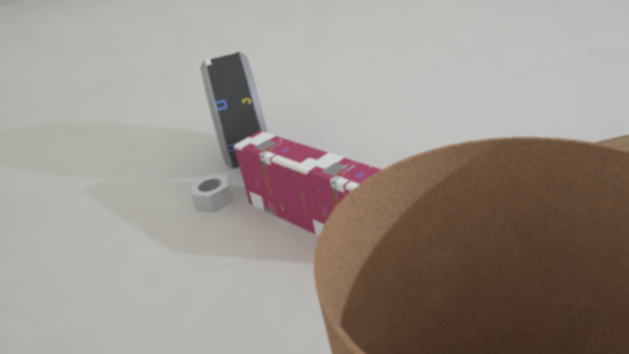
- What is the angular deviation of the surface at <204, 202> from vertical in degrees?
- 1°.
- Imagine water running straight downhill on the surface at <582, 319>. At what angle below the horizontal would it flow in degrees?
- 85°.
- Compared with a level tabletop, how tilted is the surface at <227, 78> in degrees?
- 35°.
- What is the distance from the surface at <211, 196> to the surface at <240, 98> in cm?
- 6.9 centimeters.
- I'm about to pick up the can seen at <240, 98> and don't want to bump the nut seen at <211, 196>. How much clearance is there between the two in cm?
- 1.1 centimeters.
